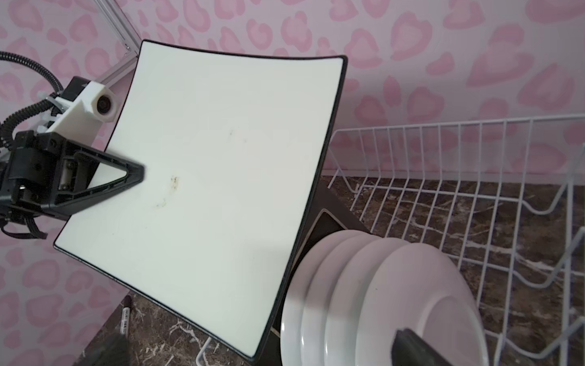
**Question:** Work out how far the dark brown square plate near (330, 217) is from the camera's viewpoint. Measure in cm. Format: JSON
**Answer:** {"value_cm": 32.3}

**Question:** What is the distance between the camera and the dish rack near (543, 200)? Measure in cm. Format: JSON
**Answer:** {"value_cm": 43.6}

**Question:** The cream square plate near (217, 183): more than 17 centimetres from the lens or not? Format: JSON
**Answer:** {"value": true}

